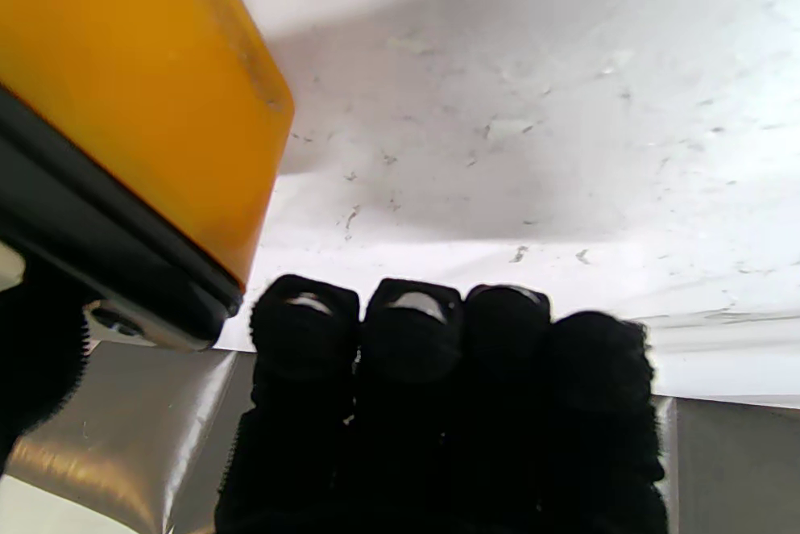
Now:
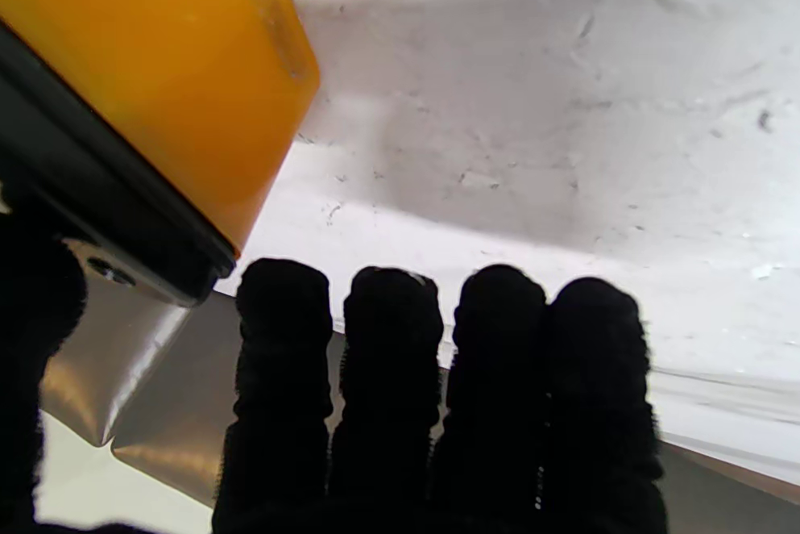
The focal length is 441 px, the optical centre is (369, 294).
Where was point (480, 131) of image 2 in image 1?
[497, 59]
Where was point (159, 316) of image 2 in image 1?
[198, 390]
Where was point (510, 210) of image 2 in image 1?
[550, 156]
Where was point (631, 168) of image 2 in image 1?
[697, 46]
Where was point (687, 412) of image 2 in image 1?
out of view
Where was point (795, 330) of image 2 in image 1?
out of view
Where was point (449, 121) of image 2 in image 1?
[457, 58]
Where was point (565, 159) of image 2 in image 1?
[609, 63]
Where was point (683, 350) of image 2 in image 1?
[794, 283]
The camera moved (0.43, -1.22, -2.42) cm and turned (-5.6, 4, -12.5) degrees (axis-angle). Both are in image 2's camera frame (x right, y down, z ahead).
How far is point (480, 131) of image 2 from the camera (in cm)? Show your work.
In image 1: (497, 59)
Lens distortion: small
With the camera's turn undone = (497, 59) rotated by (5.6, -4, 12.5) degrees = (524, 39)
Shift in y = 39 − 131 = -92 px
Pixels from centre = 39 − 294 = -255 px
Depth = (focal length × move down − pixels from centre × move ahead) ÷ shift = (441 × (-1.22) − (-255) × (-2.42)) ÷ (-92) = (-538.02 − 617.1) ÷ (-92) = -1155.12 ÷ (-92) = 12.6 cm
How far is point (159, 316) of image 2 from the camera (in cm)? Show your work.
In image 1: (198, 390)
Lens distortion: small
With the camera's turn undone = (198, 390) rotated by (5.6, -4, 12.5) degrees = (152, 305)
Shift in y = 305 − 316 = -11 px
Pixels from centre = 305 − 294 = 11 px
Depth = (focal length × move down − pixels from centre × move ahead) ÷ shift = (441 × (-1.22) − 11 × (-2.42)) ÷ (-11) = (-538.02 − (-26.62)) ÷ (-11) = -511.4 ÷ (-11) = 46.5 cm
